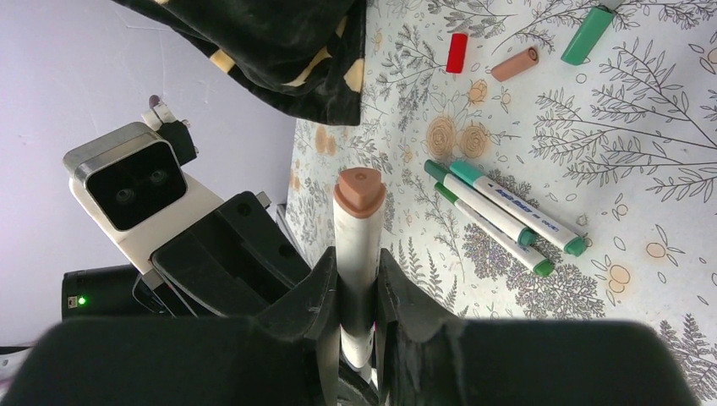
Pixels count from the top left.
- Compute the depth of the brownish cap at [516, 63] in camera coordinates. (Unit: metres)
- It's roughly 0.250 m from the lens.
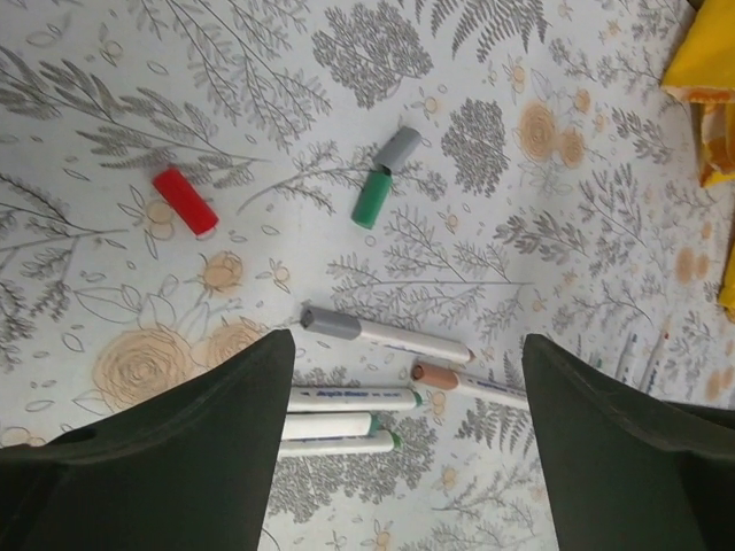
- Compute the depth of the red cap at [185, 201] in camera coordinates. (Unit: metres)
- It's roughly 0.228 m from the lens.
